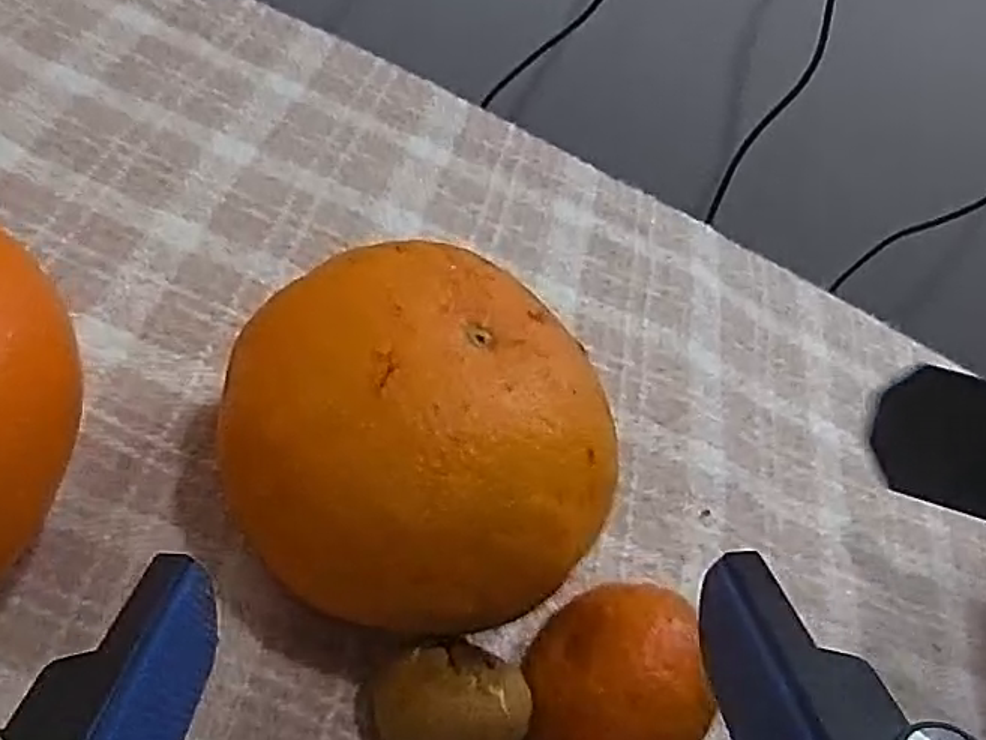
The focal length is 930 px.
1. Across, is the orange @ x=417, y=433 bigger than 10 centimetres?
no
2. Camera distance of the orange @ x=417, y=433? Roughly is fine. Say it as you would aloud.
fourteen centimetres
